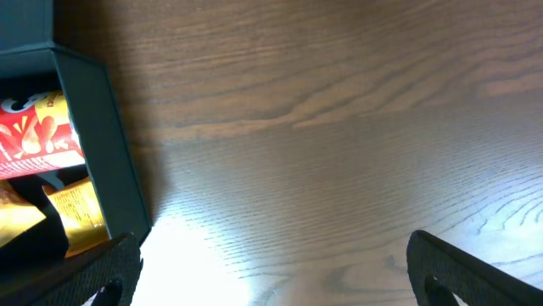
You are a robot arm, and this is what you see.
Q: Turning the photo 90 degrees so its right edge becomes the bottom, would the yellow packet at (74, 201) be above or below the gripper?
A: Above
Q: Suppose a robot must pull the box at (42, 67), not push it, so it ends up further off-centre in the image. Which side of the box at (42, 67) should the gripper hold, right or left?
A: Left
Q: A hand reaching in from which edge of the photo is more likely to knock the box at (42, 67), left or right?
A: Left
